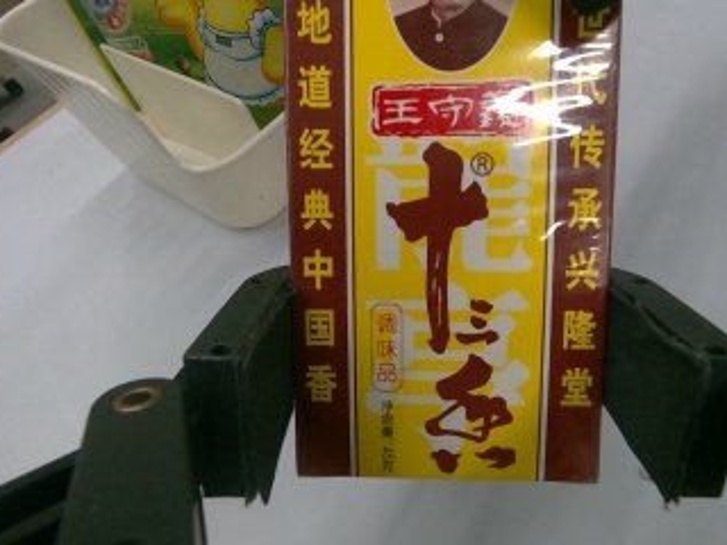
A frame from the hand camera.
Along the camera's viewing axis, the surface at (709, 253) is 182 mm out.
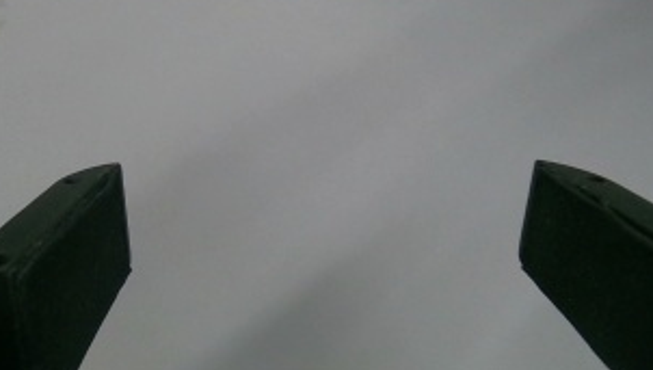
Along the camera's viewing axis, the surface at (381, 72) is 200 mm out.
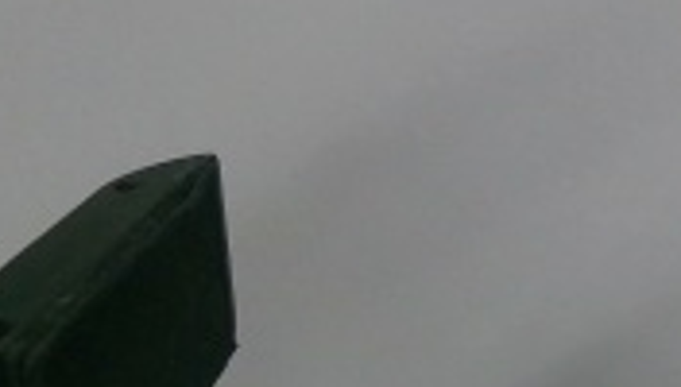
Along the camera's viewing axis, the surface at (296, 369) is 165 mm out.
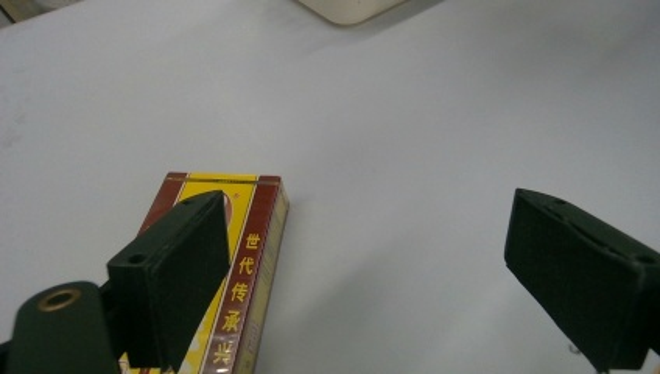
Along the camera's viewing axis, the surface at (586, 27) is 252 mm out.
